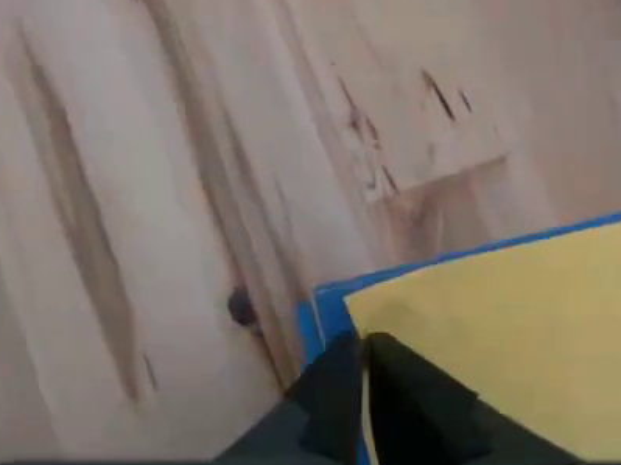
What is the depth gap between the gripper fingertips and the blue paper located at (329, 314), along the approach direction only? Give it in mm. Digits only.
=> 13
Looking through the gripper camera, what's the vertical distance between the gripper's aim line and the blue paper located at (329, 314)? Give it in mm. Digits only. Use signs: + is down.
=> -4
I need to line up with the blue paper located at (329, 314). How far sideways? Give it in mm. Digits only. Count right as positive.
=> -9
